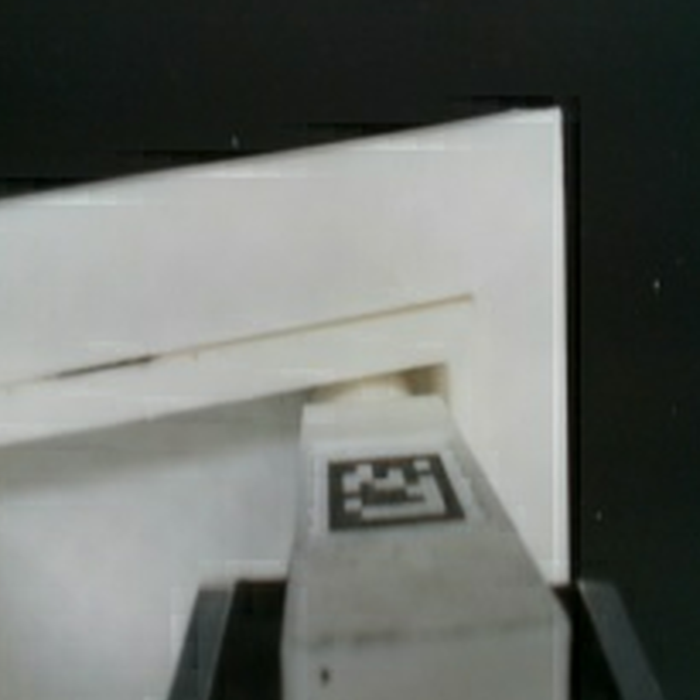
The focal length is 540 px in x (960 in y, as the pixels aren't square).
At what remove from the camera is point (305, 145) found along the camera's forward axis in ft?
0.460

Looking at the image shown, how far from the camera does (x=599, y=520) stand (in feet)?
0.519

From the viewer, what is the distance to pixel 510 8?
13.9 centimetres

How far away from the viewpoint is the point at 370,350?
119 millimetres

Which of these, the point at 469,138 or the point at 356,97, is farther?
the point at 356,97

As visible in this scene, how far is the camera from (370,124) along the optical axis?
0.140 metres

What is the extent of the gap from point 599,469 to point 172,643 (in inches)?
4.95

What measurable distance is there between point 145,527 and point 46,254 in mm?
54

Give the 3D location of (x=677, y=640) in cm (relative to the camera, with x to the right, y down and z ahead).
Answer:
(10.1, 5.1, 16.5)

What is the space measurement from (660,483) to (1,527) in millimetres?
186

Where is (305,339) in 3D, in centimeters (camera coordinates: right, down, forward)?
(-1.0, -0.1, 11.8)

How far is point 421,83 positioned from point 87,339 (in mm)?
86

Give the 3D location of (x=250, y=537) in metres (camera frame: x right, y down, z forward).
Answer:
(-0.028, 0.029, 0.152)

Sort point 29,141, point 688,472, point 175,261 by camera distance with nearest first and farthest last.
1. point 175,261
2. point 29,141
3. point 688,472

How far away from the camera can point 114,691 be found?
156 mm

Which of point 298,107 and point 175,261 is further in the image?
point 298,107

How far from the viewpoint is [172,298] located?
0.377ft

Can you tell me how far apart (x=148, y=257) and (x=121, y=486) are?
0.167 ft

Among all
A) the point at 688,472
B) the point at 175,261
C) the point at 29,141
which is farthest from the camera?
the point at 688,472

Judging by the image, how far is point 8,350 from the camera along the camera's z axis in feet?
0.375

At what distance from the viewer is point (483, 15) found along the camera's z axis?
0.454 ft

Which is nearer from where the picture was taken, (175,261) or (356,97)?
(175,261)

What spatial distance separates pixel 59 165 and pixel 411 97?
0.293ft
